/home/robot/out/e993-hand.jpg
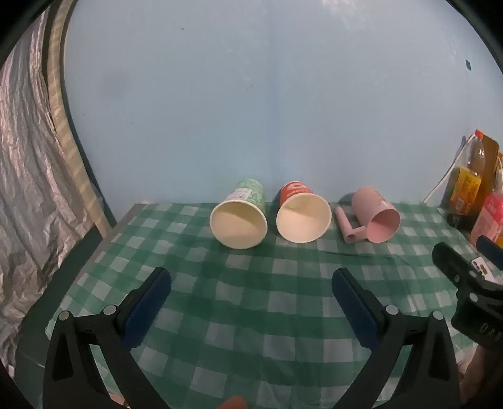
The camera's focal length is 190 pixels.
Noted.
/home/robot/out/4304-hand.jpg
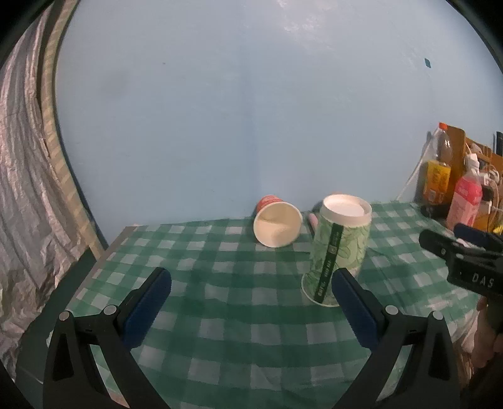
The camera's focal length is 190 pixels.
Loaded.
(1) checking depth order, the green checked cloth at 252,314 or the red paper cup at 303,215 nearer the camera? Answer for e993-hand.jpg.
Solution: green checked cloth
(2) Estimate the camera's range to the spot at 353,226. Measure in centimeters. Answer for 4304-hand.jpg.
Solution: 18.0
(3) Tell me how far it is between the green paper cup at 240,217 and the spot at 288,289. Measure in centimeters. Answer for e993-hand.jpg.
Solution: 14.4
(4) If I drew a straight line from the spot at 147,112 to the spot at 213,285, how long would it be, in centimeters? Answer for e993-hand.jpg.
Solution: 36.2
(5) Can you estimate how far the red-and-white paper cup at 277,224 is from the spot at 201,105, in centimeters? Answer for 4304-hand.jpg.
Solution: 30.2
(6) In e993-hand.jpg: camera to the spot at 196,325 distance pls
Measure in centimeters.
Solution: 19.7
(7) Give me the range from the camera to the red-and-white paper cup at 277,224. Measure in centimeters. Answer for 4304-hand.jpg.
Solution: 41.2
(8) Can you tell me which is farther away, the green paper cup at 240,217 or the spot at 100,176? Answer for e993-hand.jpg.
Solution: spot at 100,176
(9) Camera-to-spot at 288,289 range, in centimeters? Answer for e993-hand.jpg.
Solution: 23.9
